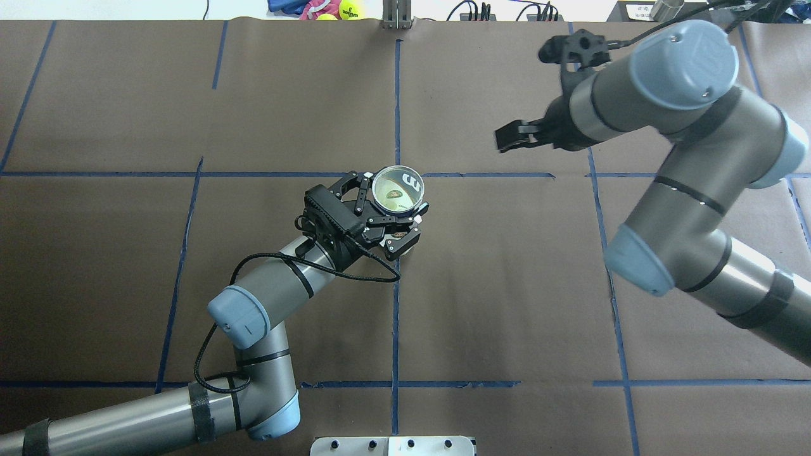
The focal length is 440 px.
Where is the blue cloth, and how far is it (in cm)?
(297, 6), 117.5 cm
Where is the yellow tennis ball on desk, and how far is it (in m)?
(349, 9), 1.119 m
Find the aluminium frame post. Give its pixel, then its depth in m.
(396, 15), 0.994 m
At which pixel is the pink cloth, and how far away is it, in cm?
(333, 8), 114.8 cm
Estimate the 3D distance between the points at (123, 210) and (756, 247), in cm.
122.3
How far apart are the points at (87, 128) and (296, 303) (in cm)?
71.3
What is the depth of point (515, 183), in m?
0.89
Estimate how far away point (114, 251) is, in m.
0.83
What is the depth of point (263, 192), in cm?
88.3
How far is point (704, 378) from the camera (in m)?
0.76
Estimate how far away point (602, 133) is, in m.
0.50
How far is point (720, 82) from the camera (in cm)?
38.0
